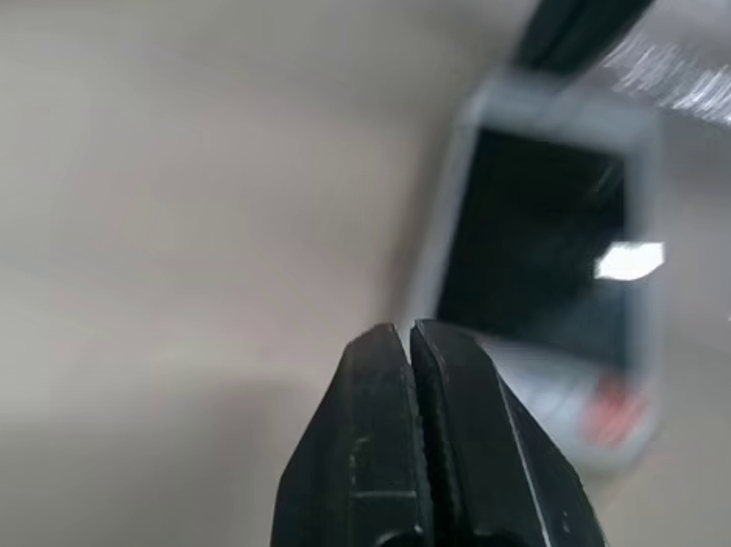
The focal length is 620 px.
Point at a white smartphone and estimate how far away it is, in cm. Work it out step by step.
Position in the image: (541, 257)
Opposite edges: (425, 236), (660, 300)
Span in pixels = sqrt((660 - 425)^2 + (300 - 236)^2) = 244 px
Physical span: about 7.2 cm
Distance = focal length * physical span / span in pixels = 620 * 7.2 / 244 = 18.3 cm
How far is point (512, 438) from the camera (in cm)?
6.6
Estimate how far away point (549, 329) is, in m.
0.16
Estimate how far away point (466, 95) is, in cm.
22.2
